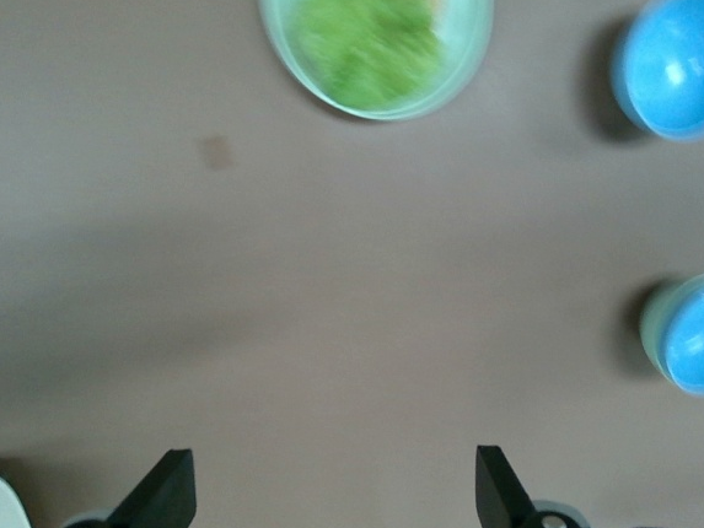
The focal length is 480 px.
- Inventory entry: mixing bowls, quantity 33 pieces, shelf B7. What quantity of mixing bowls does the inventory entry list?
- The entry lists 33 pieces.
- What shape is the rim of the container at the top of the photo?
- Its rim is round.
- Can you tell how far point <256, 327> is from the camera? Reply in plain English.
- Estimated at 49.1 centimeters.
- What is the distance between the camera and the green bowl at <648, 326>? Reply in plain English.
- It's 54.0 centimeters away.
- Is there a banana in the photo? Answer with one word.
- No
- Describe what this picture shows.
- A blurry view looks down on a greyish surface with a pale green bowl of shredded green material, some blue containers at the right, and two black gripper fingers at the bottom.
